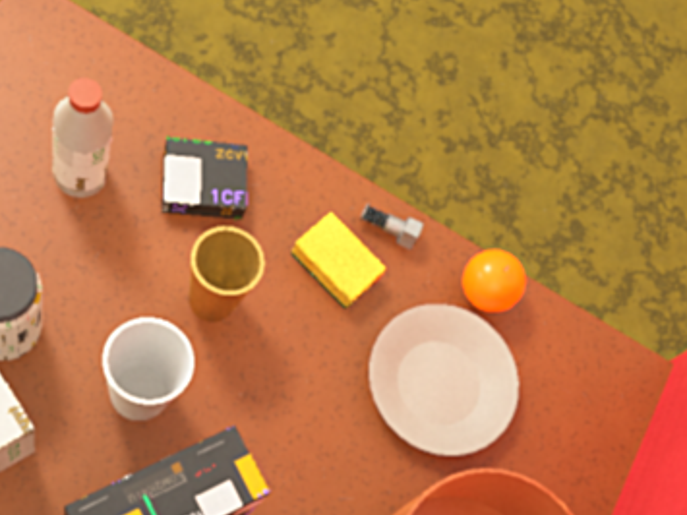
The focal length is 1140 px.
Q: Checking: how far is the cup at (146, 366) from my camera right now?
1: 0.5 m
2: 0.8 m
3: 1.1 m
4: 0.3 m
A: 3: 1.1 m
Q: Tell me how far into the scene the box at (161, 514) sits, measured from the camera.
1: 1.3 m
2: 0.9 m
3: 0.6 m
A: 2: 0.9 m
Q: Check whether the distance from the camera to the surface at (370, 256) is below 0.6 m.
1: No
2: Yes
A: 1: No
